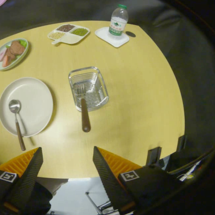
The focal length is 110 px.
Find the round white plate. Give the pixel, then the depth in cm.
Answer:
(35,96), 28.9 cm

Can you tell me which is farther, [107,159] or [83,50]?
[83,50]

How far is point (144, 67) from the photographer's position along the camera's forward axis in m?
0.406

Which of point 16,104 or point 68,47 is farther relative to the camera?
point 68,47

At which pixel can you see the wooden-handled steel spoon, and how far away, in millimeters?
[17,122], 240 millimeters

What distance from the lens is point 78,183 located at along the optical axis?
313 mm

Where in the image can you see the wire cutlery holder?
(99, 83)

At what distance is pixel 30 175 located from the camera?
0.212 feet

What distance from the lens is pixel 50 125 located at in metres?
0.287

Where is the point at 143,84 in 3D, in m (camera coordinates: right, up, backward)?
(0.140, 0.093, -0.384)

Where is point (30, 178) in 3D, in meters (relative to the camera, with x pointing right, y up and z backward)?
(-0.063, -0.079, -0.061)

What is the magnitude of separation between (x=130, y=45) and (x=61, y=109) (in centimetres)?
43.4

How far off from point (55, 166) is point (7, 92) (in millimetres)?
341

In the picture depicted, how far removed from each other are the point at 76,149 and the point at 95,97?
19.1 centimetres

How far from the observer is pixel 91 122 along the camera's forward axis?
0.315 metres

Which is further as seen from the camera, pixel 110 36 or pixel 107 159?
pixel 110 36

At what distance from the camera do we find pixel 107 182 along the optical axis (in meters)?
0.082

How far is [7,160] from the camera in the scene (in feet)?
0.723

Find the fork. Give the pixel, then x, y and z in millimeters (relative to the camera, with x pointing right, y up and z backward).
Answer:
(83, 109), at (-44, -4, -201)

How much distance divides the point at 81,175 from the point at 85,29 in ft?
2.215

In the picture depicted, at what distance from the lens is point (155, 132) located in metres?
0.356
